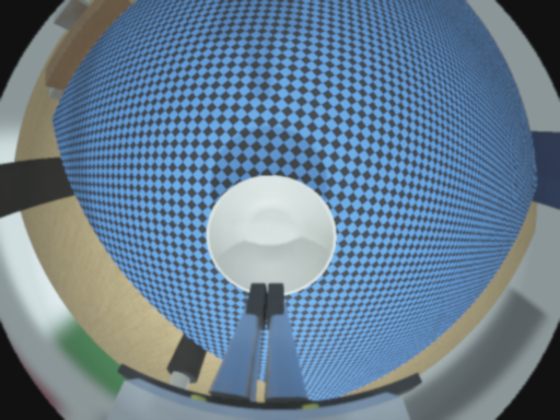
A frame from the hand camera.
Guess how far the point at x=211, y=83 is from the lens. Use cm.
Answer: 18.7 cm
Please give distance of the point at x=415, y=347 from the bowl at pixel x=271, y=234. Use cm.
Answer: 52.4 cm
I'd like to know the distance between the point at x=394, y=147 and the point at x=400, y=115. Use cm.
Answer: 5.0 cm
Report the depth value at the bowl at pixel x=271, y=234. Use cm.
Answer: 22.8 cm
Which sits in front relative to the camera, the point at x=415, y=347 or the point at x=193, y=144?
Answer: The point at x=193, y=144
So how far away from us is the point at x=290, y=9 in this picture, in cm?
Answer: 15.8 cm
